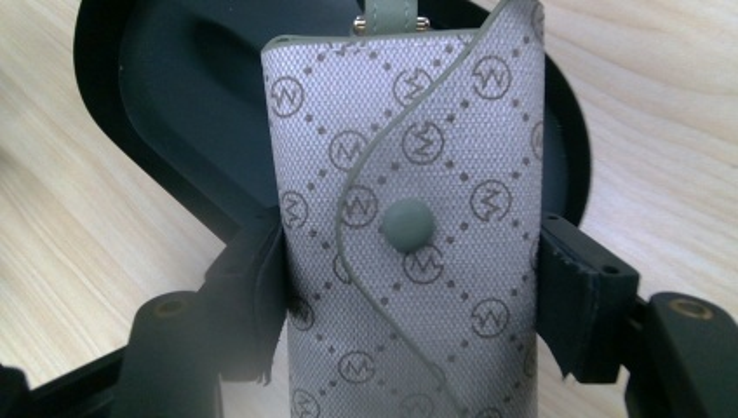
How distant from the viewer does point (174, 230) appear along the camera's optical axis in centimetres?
22.6

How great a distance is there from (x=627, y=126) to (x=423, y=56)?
0.151 m

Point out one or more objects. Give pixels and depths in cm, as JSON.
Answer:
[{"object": "grey monogrammed key pouch", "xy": [409, 235], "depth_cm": 6.4}]

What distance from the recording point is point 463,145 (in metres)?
0.062

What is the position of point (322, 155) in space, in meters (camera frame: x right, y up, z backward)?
(-0.008, 0.009, -0.065)

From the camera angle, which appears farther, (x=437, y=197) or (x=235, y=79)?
(x=235, y=79)

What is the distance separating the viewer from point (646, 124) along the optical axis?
0.545 ft

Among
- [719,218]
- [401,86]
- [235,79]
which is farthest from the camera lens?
[235,79]

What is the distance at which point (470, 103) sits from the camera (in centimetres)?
6.1

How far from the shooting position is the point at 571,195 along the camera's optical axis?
16.3 centimetres

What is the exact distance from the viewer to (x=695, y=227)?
0.518 ft

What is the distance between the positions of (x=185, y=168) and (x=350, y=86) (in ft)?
0.644

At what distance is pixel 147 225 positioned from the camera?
0.232 m

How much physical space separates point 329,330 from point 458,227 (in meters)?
0.031

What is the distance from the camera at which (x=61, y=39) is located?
0.265m

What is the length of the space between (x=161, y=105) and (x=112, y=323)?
0.139 meters

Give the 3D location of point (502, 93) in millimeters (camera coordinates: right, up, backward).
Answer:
(22, 19, -61)

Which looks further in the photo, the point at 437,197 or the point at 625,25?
the point at 625,25
